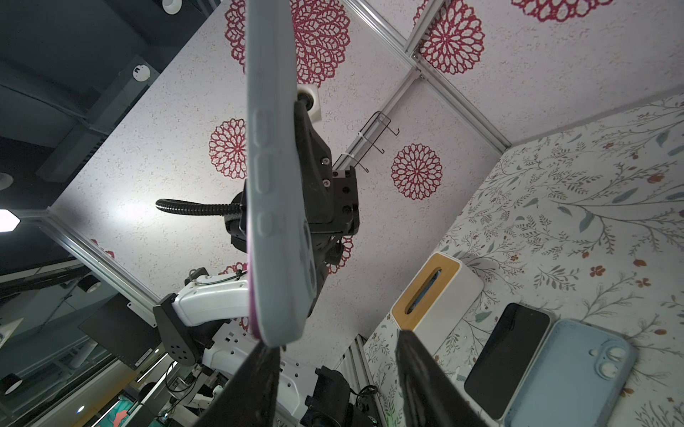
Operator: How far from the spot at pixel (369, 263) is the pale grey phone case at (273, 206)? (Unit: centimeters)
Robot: 73.2 cm.
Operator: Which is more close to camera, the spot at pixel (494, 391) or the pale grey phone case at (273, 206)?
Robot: The pale grey phone case at (273, 206).
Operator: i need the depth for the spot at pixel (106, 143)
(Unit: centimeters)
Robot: 69.0 cm.
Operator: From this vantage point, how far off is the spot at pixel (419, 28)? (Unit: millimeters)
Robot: 648 mm.
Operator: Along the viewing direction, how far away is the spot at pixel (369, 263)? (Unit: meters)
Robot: 0.771 m.
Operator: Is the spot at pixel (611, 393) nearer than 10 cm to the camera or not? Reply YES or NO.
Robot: NO.
